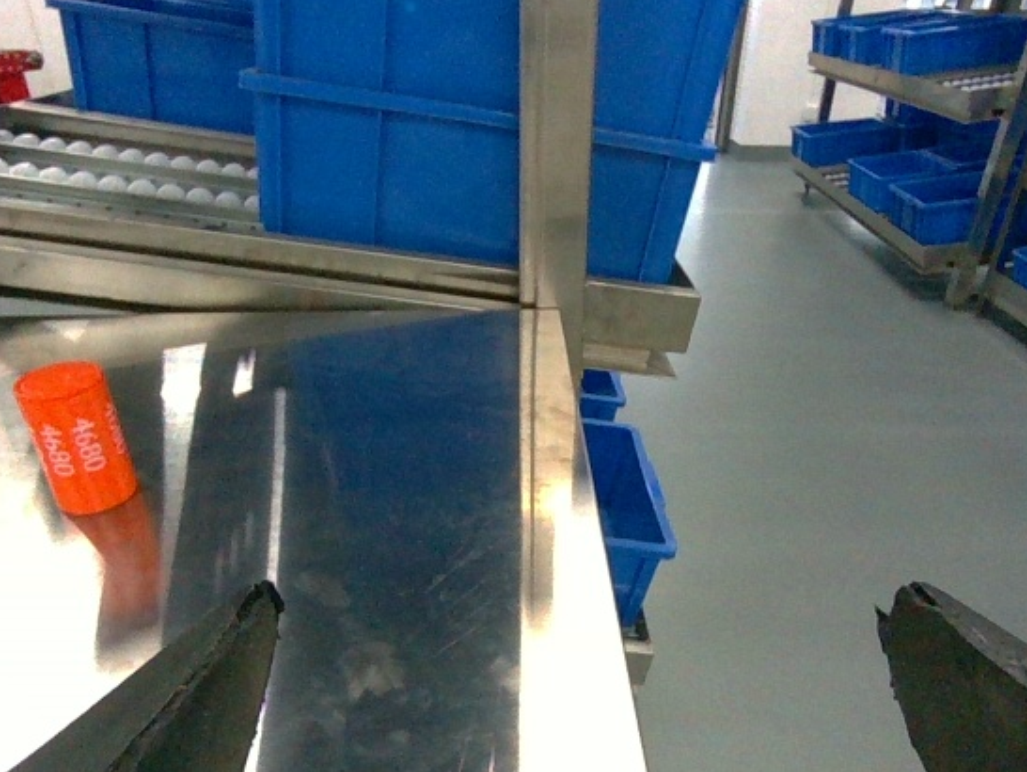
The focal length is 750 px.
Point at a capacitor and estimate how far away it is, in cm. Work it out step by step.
Location: (76, 437)
Edge pixels: (52, 363), (102, 513)
Size in pixels = sqrt((102 - 52)**2 + (513 - 363)**2) = 158 px
Real size ~ 9.5 cm
Depth = focal length * real size / size in pixels = 750 * 9.5 / 158 = 45.1 cm
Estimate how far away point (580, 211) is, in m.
0.697
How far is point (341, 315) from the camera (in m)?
0.748
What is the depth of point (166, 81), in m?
1.154
